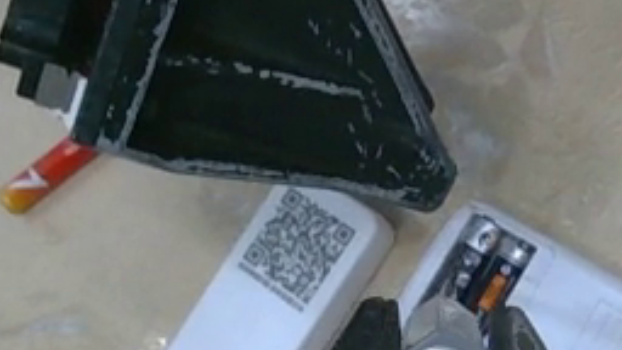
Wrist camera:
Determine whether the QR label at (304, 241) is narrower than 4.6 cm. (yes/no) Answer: Yes.
